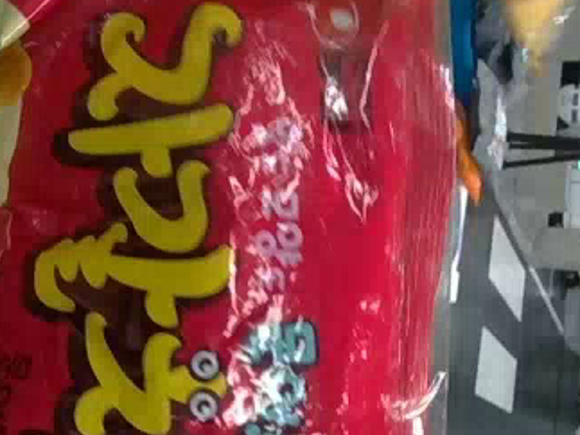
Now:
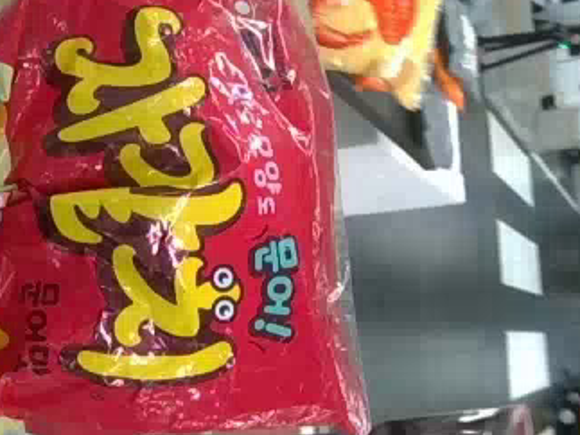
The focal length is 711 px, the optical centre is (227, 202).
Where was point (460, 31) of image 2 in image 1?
[493, 114]
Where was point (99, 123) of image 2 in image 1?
moved
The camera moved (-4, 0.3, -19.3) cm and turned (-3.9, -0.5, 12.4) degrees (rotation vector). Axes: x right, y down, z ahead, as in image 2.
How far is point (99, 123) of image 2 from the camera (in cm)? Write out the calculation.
Match in image 1: it moved, so can't triangulate
Estimated depth ≈ 18.9 cm
